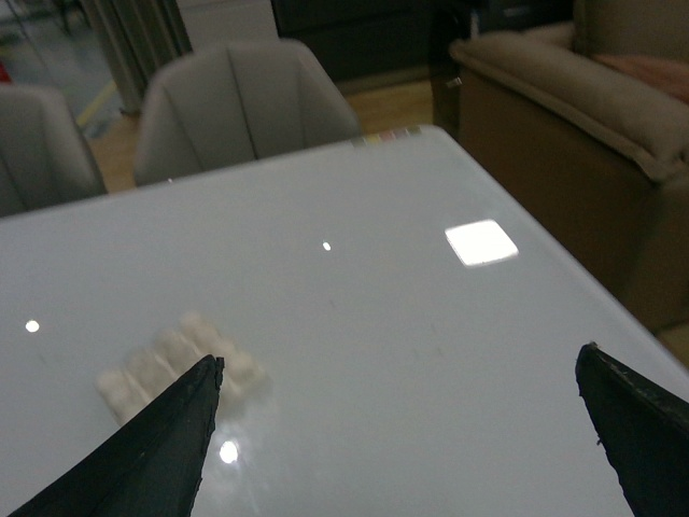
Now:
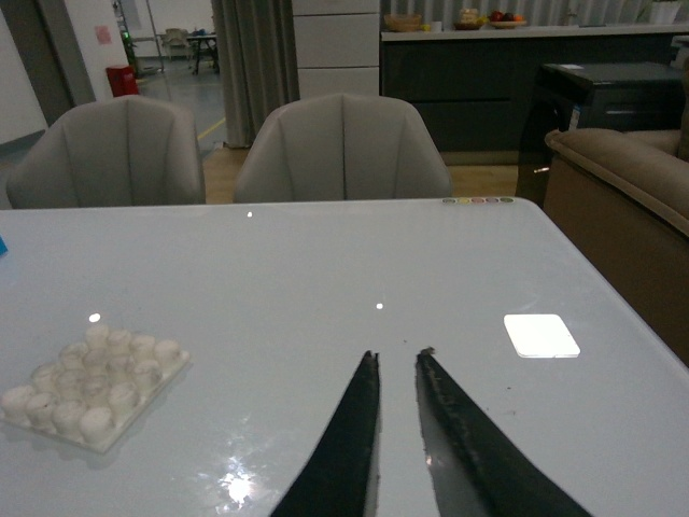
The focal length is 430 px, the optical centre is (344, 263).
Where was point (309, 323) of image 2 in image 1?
[237, 306]
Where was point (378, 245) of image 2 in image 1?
[294, 205]
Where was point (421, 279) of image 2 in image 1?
[341, 234]
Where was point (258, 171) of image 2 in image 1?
[156, 147]
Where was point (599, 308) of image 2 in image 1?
[510, 230]
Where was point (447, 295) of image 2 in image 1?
[368, 246]
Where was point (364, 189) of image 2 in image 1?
[273, 144]
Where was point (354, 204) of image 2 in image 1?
[264, 163]
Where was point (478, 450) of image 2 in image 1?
on the gripper
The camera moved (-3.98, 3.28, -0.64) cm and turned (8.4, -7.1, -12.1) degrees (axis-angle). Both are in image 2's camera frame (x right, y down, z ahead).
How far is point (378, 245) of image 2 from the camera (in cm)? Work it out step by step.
In image 1: (294, 205)
Lens distortion: small
Without the rotation = (294, 205) rotated by (-8.4, 7.1, 12.1) degrees = (354, 265)
Disparity in x = 354 - 378 = -24 px
Pixels from centre = 354 - 344 = 10 px
Depth = (focal length * move right - pixels from centre * move ahead) / disparity = (430 * (-3.98) - 10 * (-0.64)) / (-24) = (-1711.4 - (-6.4)) / (-24) = -1705 / (-24) = 71.0 cm
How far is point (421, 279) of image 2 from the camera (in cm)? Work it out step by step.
In image 1: (341, 234)
Lens distortion: small
Without the rotation = (341, 234) rotated by (-8.4, 7.1, 12.1) degrees = (394, 302)
Disparity in x = 394 - 421 = -27 px
Pixels from centre = 394 - 344 = 50 px
Depth = (focal length * move right - pixels from centre * move ahead) / disparity = (430 * (-3.98) - 50 * (-0.64)) / (-27) = (-1711.4 - (-32)) / (-27) = -1679.4 / (-27) = 62.2 cm
